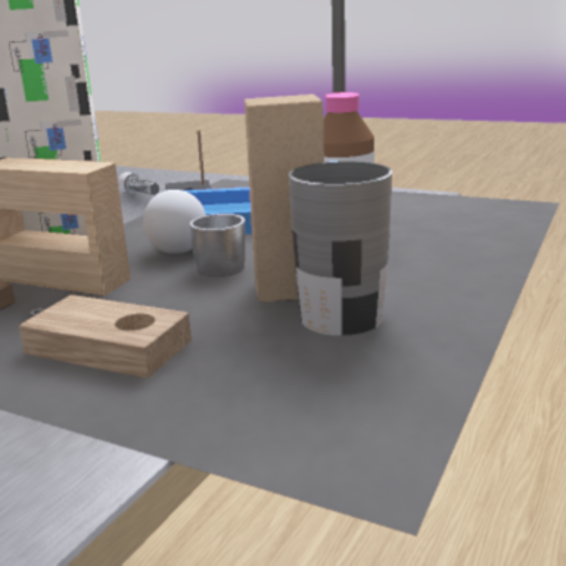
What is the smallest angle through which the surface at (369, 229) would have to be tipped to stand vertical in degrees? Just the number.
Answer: 2
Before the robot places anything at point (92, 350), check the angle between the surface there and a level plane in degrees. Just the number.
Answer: 90
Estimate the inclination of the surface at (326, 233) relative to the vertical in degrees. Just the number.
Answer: 2
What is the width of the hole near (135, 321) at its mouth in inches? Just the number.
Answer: 1.0
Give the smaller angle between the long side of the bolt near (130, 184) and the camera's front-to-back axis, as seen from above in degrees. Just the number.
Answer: 44
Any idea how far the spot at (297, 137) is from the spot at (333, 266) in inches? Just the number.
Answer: 3.8
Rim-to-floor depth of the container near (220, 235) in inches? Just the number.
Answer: 1.3
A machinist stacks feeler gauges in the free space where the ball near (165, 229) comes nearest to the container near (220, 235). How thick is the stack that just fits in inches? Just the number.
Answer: 0.5
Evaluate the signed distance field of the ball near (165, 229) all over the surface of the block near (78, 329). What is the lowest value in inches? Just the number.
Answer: 4.9
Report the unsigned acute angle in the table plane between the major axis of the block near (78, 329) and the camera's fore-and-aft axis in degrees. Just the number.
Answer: 66
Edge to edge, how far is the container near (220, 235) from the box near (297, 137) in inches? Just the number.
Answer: 1.0
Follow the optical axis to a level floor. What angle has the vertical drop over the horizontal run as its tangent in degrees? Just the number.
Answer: 22
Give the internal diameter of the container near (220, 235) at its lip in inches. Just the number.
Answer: 1.6
